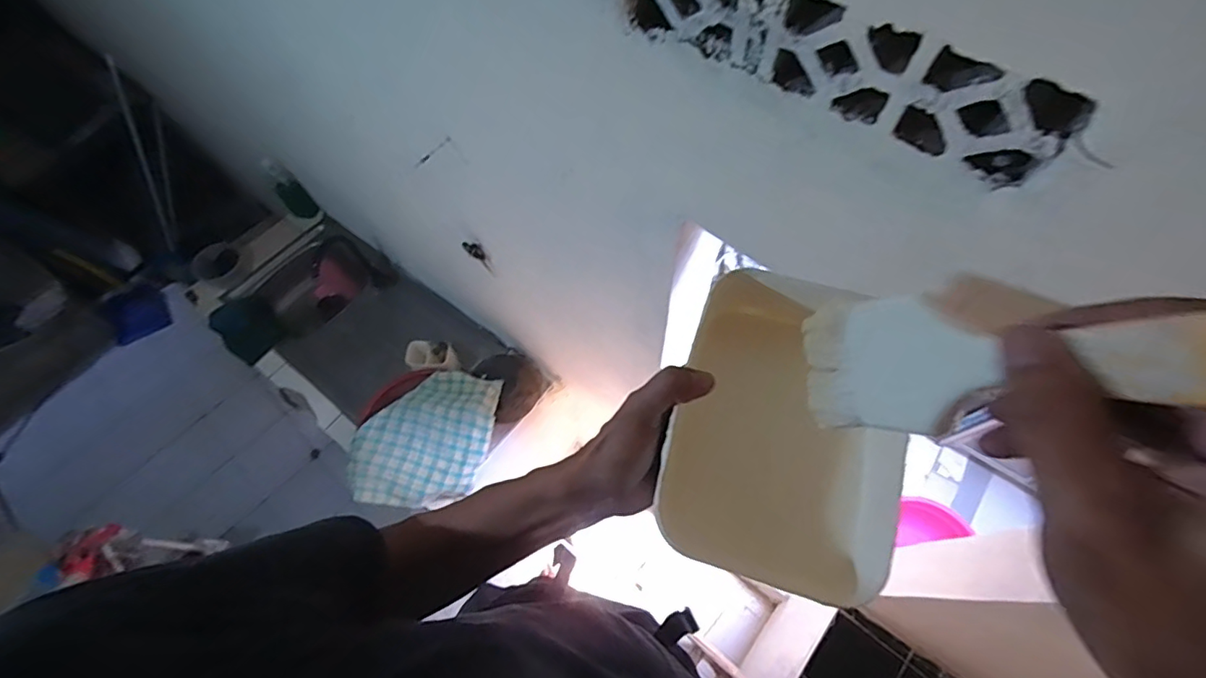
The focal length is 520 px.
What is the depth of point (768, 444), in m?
0.341
